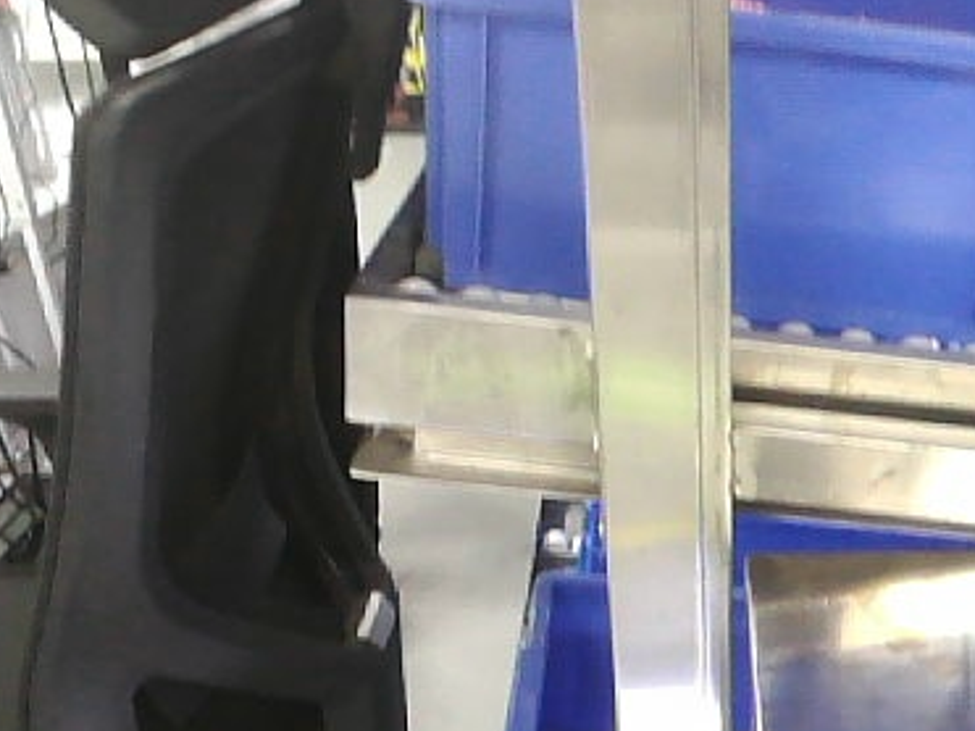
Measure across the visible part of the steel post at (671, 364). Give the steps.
True size ~ 6.2 cm
Edge pixels: (595, 366), (729, 363)
Size in pixels = sqrt((729 - 595)**2 + (366 - 363)**2) = 134 px
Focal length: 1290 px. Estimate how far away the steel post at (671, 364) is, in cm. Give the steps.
Depth = focal length * true size / size in pixels = 1290 * 6.2 / 134 = 59.7 cm
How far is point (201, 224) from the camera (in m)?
0.662
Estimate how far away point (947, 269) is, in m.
0.725
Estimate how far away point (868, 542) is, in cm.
67.2
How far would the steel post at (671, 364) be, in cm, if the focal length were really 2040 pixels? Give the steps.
Depth = focal length * true size / size in pixels = 2040 * 6.2 / 134 = 94.4 cm
